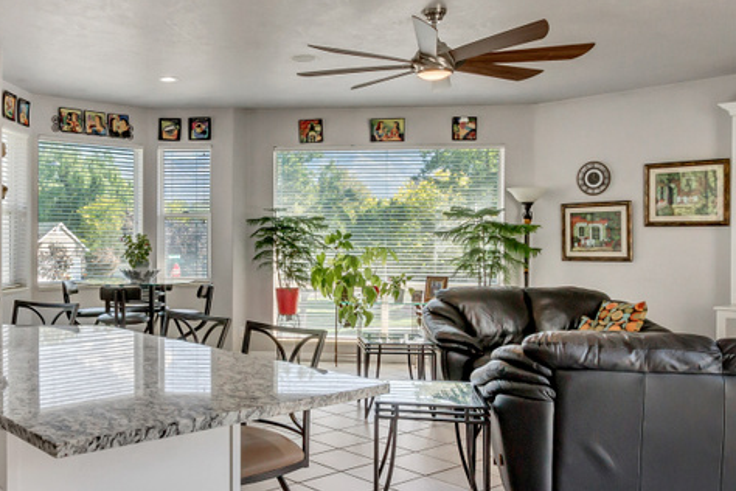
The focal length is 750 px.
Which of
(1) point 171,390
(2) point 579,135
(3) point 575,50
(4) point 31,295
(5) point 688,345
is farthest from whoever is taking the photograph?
(2) point 579,135

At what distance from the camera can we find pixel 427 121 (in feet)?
26.3

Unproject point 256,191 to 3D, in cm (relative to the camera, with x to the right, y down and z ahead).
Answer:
(-120, -57, 787)

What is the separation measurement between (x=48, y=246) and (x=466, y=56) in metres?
4.47

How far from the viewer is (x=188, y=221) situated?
25.2 ft

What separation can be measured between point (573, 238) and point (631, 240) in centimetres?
53

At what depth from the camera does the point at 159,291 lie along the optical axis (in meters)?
6.69

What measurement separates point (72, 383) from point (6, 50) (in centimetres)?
399

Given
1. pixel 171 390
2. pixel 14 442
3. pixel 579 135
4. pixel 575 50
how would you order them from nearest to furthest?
pixel 14 442, pixel 171 390, pixel 575 50, pixel 579 135

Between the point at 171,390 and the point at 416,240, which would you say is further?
the point at 416,240

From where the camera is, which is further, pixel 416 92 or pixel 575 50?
pixel 416 92

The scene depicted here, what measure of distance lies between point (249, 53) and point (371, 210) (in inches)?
116

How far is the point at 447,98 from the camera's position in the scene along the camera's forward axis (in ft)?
25.2

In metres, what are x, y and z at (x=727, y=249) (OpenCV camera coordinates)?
(2.94, 0.03, 7.04)

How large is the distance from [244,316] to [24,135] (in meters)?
2.95

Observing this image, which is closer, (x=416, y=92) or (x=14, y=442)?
(x=14, y=442)

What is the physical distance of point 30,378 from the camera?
198 cm

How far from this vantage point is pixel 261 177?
7.87m

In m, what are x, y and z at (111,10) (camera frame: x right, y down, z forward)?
(-1.52, -1.39, 4.24)

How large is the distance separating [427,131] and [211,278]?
2706mm

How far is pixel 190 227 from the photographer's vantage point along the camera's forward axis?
7694mm

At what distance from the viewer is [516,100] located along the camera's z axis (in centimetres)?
778

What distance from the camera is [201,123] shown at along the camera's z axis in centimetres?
762
